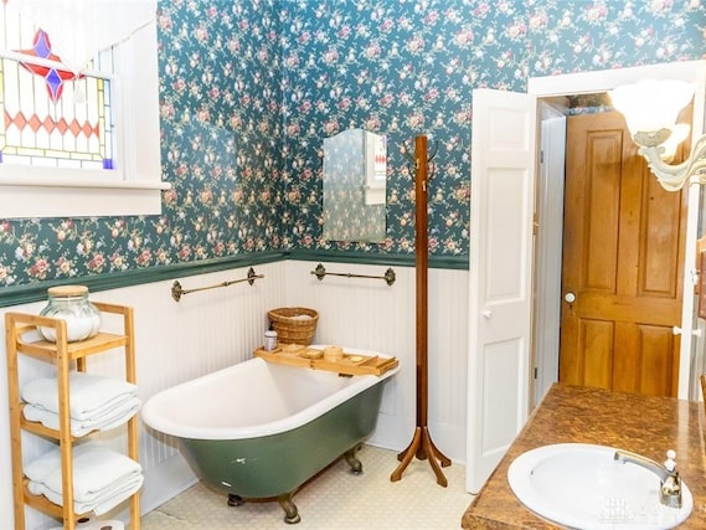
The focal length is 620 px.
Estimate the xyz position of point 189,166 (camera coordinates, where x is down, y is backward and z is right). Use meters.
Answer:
(-0.52, -3.27, -0.87)

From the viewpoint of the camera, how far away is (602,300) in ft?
13.2

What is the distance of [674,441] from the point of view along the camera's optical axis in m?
1.68

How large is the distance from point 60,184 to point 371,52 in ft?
6.66

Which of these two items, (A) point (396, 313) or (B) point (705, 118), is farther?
(A) point (396, 313)

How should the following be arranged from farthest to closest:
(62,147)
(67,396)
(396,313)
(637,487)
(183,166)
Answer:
1. (396,313)
2. (183,166)
3. (62,147)
4. (67,396)
5. (637,487)

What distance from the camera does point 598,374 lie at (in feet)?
13.4

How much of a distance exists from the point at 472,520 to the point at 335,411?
1813 millimetres

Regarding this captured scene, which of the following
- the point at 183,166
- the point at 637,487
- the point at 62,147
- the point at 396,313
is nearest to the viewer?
the point at 637,487

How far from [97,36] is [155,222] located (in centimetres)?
90

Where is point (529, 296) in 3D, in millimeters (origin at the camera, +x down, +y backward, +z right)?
(169, -3426, 960)

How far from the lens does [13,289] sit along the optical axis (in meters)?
2.39

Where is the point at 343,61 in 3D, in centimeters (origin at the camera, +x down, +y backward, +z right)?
(-125, -384, -6)

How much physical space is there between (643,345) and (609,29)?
6.31 feet

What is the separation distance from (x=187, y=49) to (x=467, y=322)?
2145 millimetres

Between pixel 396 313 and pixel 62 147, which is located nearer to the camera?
pixel 62 147

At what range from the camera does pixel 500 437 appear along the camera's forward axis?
11.3ft

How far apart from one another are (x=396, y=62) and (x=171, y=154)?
1.45 m

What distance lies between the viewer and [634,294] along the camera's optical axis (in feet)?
12.8

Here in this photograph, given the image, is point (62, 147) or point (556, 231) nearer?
point (62, 147)

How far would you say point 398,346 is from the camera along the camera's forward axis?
3854 mm

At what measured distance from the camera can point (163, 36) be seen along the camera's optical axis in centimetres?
306

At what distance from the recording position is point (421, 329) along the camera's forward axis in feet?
11.7
